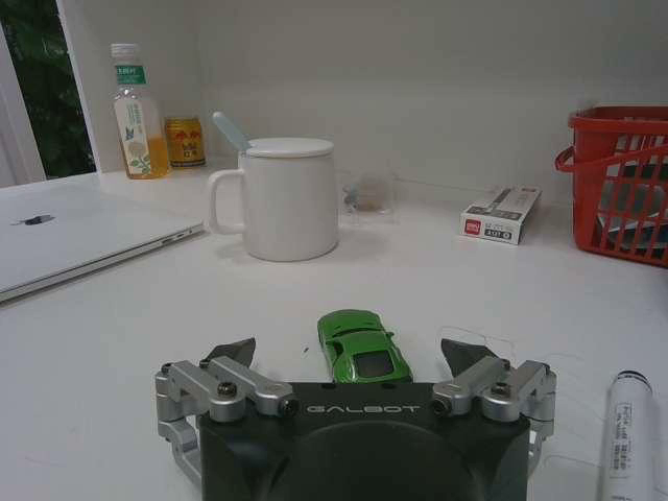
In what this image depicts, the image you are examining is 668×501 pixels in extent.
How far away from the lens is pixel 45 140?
2.260 metres

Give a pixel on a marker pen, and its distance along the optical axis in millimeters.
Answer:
(628, 432), 168 millimeters

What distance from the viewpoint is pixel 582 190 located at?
34.7cm

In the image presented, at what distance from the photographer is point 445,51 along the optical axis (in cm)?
53.8

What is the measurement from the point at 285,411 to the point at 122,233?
0.350 m

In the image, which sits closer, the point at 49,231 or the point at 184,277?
the point at 184,277

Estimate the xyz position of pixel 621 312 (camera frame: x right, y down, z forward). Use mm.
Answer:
(197, 40, 273)

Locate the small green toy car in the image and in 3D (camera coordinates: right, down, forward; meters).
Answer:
(362,348), at (0.017, 0.047, 0.204)

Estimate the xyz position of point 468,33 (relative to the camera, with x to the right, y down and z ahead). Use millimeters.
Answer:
(177, -279, 514)

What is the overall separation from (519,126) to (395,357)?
43.2 cm

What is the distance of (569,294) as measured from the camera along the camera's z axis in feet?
0.975

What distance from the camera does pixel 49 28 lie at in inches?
79.92

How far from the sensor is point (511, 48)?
48.9cm

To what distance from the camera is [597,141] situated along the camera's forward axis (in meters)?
0.323

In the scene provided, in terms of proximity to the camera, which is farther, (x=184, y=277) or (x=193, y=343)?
(x=184, y=277)

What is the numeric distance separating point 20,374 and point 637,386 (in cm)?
31.5

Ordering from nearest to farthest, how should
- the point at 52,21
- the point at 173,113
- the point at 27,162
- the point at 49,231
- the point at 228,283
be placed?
1. the point at 228,283
2. the point at 49,231
3. the point at 173,113
4. the point at 27,162
5. the point at 52,21

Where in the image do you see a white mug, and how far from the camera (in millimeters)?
[284,197], 337 millimeters

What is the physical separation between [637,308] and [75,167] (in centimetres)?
274.6

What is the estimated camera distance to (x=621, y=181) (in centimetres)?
32.2
